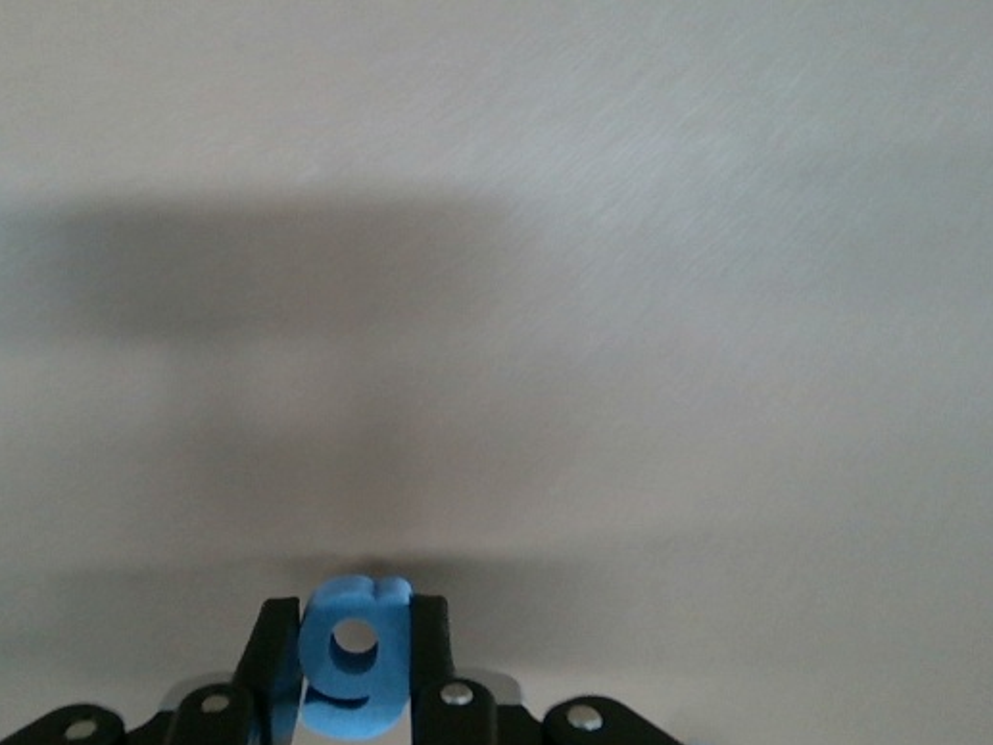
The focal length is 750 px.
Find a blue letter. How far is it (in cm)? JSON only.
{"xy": [352, 671], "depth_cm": 15.1}
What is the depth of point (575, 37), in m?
0.15
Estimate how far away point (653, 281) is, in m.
0.16
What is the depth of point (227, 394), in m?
0.16
